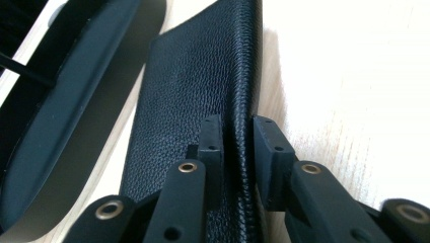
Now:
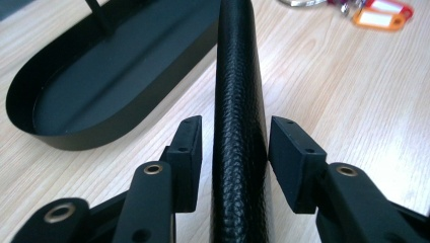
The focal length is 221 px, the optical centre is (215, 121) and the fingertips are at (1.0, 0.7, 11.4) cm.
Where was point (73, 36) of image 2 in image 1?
[20, 104]
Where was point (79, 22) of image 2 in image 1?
[12, 90]
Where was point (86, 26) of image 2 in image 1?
[25, 90]
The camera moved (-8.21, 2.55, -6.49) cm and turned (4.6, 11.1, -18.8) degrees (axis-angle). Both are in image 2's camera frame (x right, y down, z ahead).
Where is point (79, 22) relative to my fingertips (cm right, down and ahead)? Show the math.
Same point in image 1: (12, 90)
Lens distortion: small
Without the rotation = (12, 90) rotated by (-4.6, -11.1, 18.8) degrees = (-53, 18)
Parallax in x = -53 - 79 = -132 px
Pixels from centre = -53 - 215 = -268 px
Depth = (focal length * move right - pixels from centre * move ahead) / parallax = (221 * (-8.21) - (-268) * (-6.49)) / (-132) = (-1814.41 - 1739.32) / (-132) = -3553.73 / (-132) = 26.9 cm
Right of the camera: about -16.7 cm
Down from the camera: about -12.2 cm
Offset = (right, down, depth) - fingertips = (-16.7, -12.2, 26.9) - (1.0, 0.7, 11.4) = (-17.7, -12.9, 15.5) cm
Between the fingers? no
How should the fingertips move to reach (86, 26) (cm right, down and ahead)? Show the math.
Same point in image 1: (25, 90)
Lens distortion: small
Without the rotation = (25, 90) rotated by (-4.6, -11.1, 18.8) degrees = (-36, 25)
Parallax in x = -36 - 86 = -122 px
Pixels from centre = -36 - 215 = -251 px
Depth = (focal length * move right - pixels from centre * move ahead) / parallax = (221 * (-8.21) - (-251) * (-6.49)) / (-122) = (-1814.41 - 1628.99) / (-122) = -3443.4 / (-122) = 28.2 cm
Right of the camera: about -16.6 cm
Down from the camera: about -12.3 cm
Offset = (right, down, depth) - fingertips = (-16.6, -12.3, 28.2) - (1.0, 0.7, 11.4) = (-17.6, -13.0, 16.8) cm
Between the fingers? no
